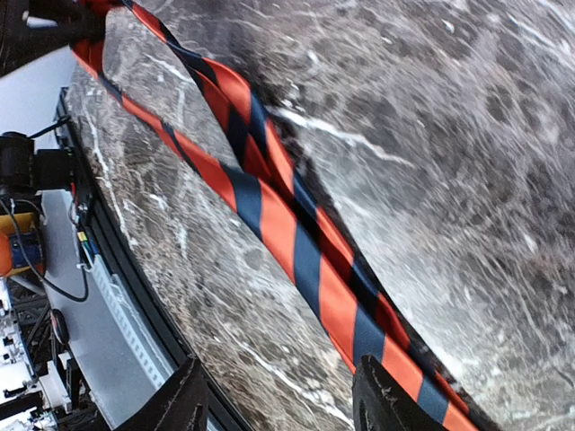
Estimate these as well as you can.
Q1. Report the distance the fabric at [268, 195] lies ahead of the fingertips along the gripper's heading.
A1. approximately 0.104 metres

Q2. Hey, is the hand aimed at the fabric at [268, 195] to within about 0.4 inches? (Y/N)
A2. N

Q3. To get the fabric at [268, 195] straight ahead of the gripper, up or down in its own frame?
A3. up

